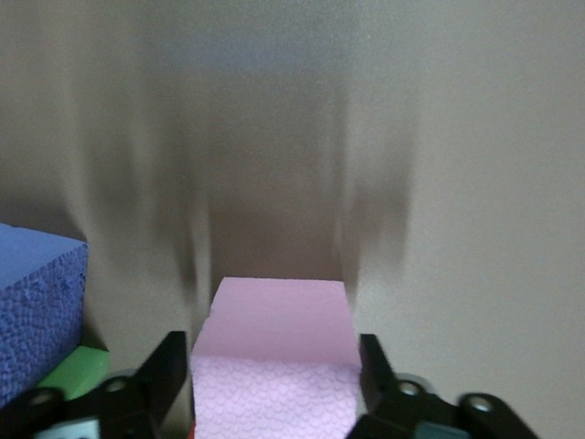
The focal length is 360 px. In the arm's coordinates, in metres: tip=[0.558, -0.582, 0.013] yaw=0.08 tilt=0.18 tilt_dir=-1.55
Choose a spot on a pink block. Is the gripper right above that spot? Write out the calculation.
Pink block: pixel (275, 357)
Where the gripper would land: (273, 357)
Gap right in the picture ≈ 0.004 m
Gap up in the picture ≈ 0.029 m
Picture right, in the arm's axes = (cos(yaw), sin(yaw)) = (cos(0.08), sin(0.08)) = (0.997, 0.080)
Picture up, in the arm's axes = (-sin(yaw), cos(yaw)) = (-0.080, 0.997)
Move = gap right × picture right + gap up × picture up = 0.004 × (0.997, 0.080) + 0.029 × (-0.080, 0.997) = (0.002, 0.029) m
New position = tip + move = (0.558, -0.582) + (0.002, 0.029) = (0.560, -0.553) m
Length of the move = √(0.002² + 0.029²) = 0.029 m
Lined up (within 0.02 m)? 0.029 ≥ 0.02, so no
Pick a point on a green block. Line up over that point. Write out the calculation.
Green block: pixel (82, 370)
Where the gripper would land: (273, 357)
Gap right in the picture ≈ -0.095 m
Gap up in the picture ≈ -0.011 m
Picture right, in the arm's axes = (cos(yaw), sin(yaw)) = (cos(0.08), sin(0.08)) = (0.997, 0.080)
Picture up, in the arm's axes = (-sin(yaw), cos(yaw)) = (-0.080, 0.997)
Move = gap right × picture right + gap up × picture up = -0.095 × (0.997, 0.080) + (-0.011) × (-0.080, 0.997) = (-0.094, -0.019) m
New position = tip + move = (0.558, -0.582) + (-0.094, -0.019) = (0.464, -0.601) m
Length of the move = √((-0.094)² + (-0.019)²) = 0.096 m
Lined up before the move (within 0.02 m)? 0.096 ≥ 0.02, so no
